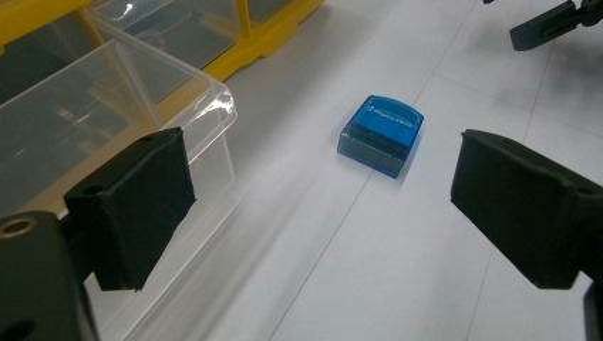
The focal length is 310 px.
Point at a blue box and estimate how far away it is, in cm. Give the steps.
Location: (377, 137)
Opposite edges: (351, 118), (411, 147)
Size in pixels = sqrt((411 - 351)^2 + (147 - 118)^2) = 67 px
Physical size: about 4.9 cm
Depth = focal length * physical size / size in pixels = 310 * 4.9 / 67 = 22.7 cm
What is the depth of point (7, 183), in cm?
17.0
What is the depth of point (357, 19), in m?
0.35
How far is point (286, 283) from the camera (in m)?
0.19
